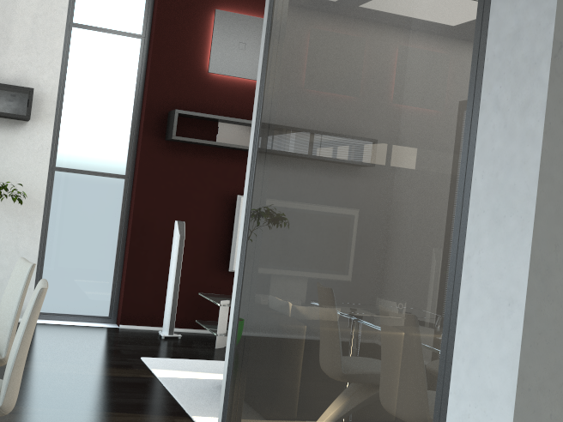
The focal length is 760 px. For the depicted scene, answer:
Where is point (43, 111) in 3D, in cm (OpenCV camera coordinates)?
(-236, -98, 738)

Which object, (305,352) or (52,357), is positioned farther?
(52,357)

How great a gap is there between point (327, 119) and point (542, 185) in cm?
122

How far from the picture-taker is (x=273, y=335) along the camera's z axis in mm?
3200

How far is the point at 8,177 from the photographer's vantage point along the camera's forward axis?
7281 mm

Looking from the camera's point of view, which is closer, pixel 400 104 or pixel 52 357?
pixel 400 104

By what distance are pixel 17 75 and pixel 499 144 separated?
628cm

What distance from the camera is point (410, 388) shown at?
2.23 m

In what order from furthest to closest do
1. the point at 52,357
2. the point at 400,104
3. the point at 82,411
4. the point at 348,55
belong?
the point at 52,357 > the point at 82,411 > the point at 348,55 > the point at 400,104

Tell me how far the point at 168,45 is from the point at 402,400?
20.3 feet

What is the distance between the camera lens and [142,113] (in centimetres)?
785

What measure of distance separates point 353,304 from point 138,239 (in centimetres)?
548

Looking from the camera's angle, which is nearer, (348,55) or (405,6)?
(405,6)

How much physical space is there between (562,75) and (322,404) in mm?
1438

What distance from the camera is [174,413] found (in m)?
5.00

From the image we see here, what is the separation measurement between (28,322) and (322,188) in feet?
4.56

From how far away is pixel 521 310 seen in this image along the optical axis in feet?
6.00

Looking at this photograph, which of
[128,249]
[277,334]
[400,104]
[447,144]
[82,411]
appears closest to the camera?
[447,144]

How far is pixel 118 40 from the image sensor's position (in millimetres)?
7838

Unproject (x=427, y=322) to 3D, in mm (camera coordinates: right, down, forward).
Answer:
(406, 312, 2181)

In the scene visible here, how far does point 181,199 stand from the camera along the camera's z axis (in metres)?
7.95

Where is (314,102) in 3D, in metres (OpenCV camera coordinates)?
(0.13, -0.44, 3.05)

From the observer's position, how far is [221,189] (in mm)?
8112
